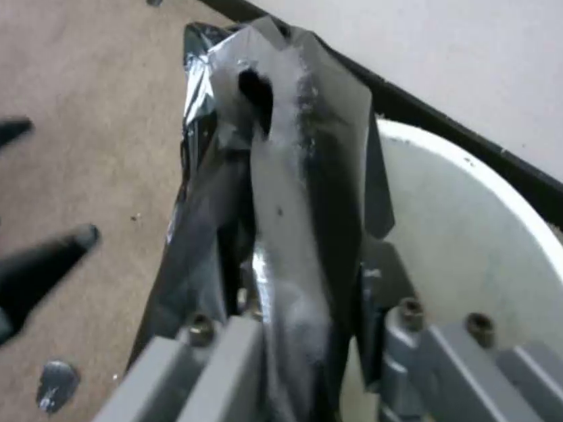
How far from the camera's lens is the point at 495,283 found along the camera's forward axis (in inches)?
9.18

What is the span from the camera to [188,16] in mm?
850

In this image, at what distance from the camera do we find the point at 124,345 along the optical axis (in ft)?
1.748

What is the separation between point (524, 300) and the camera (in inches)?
8.24

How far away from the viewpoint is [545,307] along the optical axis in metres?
0.193

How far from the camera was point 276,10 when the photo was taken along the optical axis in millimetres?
661

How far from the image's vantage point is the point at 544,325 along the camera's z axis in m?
0.194
